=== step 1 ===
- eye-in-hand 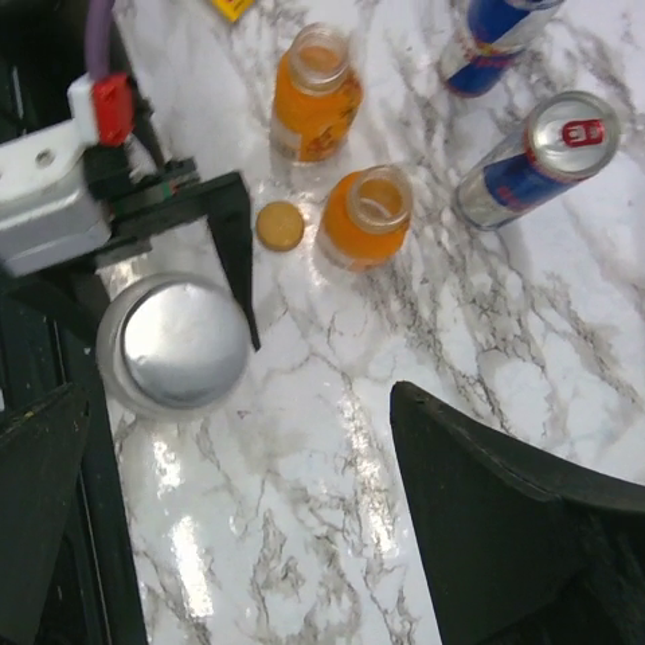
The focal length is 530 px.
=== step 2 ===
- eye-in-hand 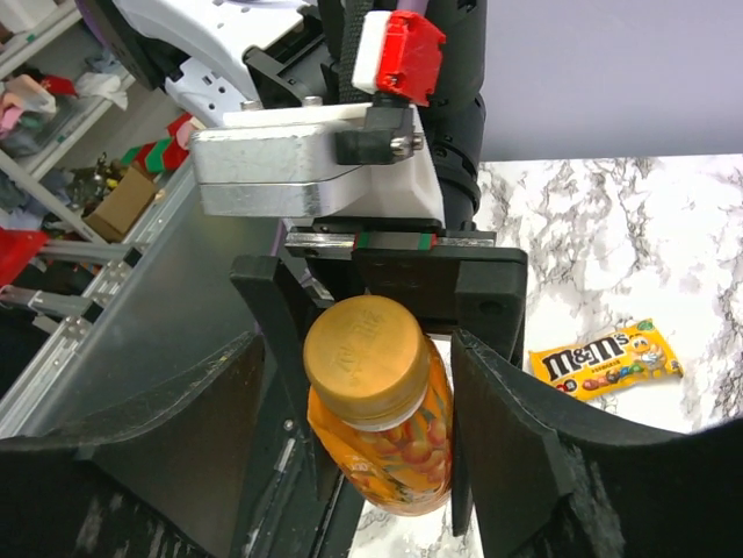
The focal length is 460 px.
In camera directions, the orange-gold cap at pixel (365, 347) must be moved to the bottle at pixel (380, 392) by 0 centimetres to the right, 1 centimetre down and 1 centimetre back.
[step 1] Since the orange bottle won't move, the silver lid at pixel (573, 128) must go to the left in the image to meet it.
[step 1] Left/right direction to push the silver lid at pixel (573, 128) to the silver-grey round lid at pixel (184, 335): left.
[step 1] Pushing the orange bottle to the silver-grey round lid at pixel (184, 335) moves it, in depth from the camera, closer
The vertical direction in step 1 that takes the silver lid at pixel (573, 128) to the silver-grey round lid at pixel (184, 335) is down.
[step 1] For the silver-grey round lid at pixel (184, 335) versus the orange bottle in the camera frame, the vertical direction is down.
